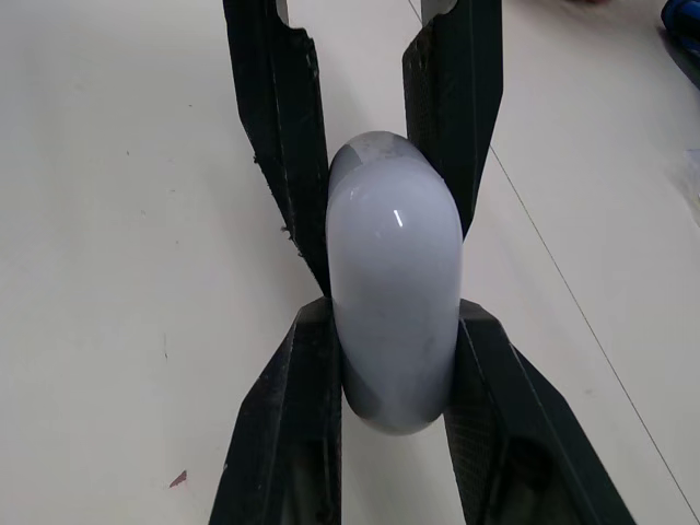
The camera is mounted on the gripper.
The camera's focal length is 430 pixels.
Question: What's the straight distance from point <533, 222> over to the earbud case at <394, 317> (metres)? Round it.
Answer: 0.24 m

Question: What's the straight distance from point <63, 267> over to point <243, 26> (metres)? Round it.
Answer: 0.15 m

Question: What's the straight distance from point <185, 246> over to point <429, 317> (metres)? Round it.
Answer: 0.16 m

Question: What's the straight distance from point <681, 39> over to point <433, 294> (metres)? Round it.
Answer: 0.53 m

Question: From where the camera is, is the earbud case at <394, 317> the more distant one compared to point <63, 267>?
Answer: no

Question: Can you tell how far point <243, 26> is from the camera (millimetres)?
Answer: 74 mm

